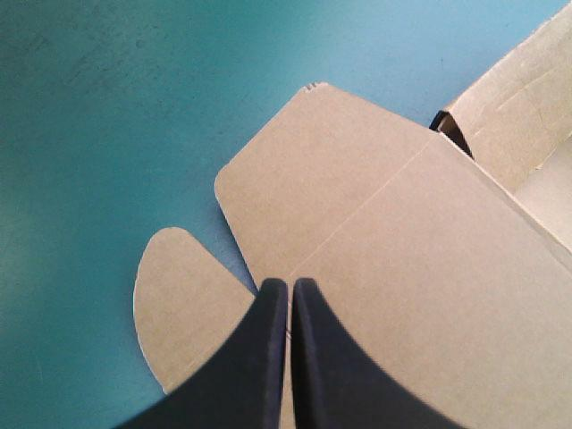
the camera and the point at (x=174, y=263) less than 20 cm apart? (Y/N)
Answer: N
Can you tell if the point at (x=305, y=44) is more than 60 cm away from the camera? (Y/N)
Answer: N
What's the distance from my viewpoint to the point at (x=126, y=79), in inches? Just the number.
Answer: 16.3
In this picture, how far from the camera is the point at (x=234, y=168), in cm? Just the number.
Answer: 39.2
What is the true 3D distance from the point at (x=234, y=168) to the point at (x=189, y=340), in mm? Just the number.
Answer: 147
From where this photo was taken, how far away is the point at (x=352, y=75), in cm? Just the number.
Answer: 42.9
